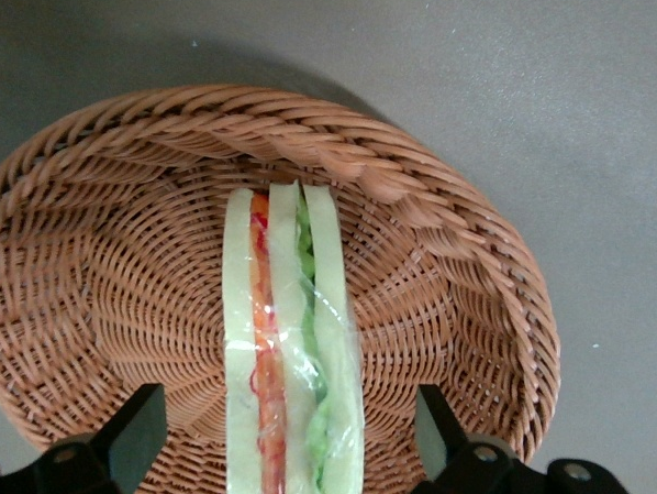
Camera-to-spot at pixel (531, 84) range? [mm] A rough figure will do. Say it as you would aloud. One hundred eighty-six millimetres
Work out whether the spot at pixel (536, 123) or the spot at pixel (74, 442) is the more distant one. The spot at pixel (536, 123)
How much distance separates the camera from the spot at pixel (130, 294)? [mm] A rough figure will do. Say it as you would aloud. Two hundred forty-four millimetres
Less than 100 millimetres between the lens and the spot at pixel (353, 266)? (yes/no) No
